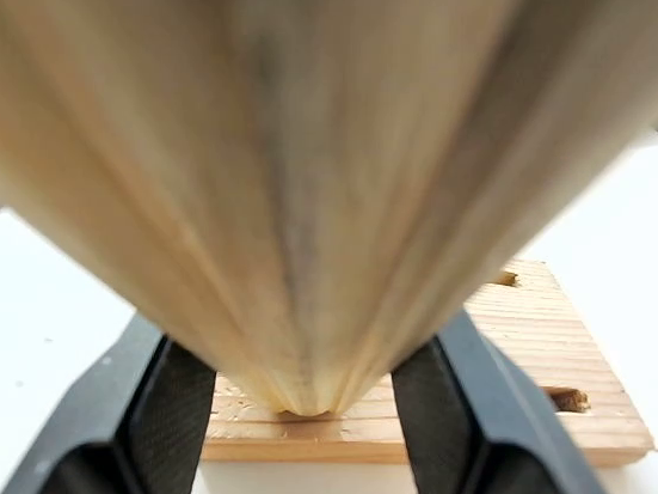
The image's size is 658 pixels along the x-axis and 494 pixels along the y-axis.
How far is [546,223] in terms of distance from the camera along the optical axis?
0.052m

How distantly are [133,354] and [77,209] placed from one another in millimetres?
30

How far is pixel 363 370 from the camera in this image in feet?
0.244

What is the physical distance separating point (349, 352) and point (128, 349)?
40 millimetres

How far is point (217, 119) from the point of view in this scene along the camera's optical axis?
0.121 feet

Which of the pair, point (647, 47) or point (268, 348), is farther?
point (268, 348)

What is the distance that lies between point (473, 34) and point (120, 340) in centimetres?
7.0

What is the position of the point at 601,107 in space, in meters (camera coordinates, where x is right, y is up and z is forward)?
(0.029, 0.015, 0.040)

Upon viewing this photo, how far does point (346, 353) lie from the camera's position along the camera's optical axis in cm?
6.8

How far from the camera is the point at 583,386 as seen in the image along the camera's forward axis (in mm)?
151

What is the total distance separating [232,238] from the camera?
1.88 inches

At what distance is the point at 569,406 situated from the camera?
15.0 centimetres

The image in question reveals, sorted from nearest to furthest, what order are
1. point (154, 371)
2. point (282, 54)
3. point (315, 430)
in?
point (282, 54) < point (154, 371) < point (315, 430)

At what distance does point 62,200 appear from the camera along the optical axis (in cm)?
4.2

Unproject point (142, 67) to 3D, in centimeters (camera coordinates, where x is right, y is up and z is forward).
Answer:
(-1.7, 1.7, 3.4)

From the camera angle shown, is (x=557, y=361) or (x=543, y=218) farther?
(x=557, y=361)

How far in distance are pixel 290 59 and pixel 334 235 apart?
22 mm

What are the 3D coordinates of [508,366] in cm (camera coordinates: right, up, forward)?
(3.1, -2.1, 6.3)

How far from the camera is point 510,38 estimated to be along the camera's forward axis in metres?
0.034

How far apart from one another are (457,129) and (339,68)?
14 mm

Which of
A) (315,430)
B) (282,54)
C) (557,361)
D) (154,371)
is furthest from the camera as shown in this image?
(557,361)

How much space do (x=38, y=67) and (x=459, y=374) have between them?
0.067 meters

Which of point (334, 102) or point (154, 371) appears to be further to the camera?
point (154, 371)
